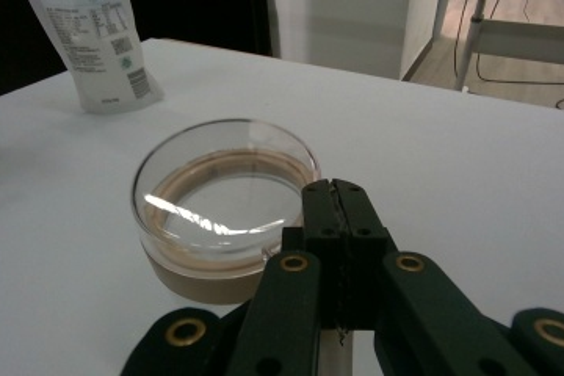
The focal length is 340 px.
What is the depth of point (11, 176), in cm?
32.5
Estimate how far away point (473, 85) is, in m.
1.843
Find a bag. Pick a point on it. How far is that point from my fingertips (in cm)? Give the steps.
Where the fingertips would meet: at (328, 207), depth ≈ 11.2 cm
Bag: at (88, 25), depth ≈ 34.8 cm
Ahead = object depth - fingertip depth = 34.8 - 11.2 = 23.6 cm
Right of the fingertips ≈ -22.8 cm
Down from the fingertips ≈ -17.3 cm
Distance = sqrt(ahead^2 + right^2 + down^2) = sqrt(23.6^2 + (-22.8)^2 + (-17.3)^2) = 37.1 cm
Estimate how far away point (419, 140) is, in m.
0.340
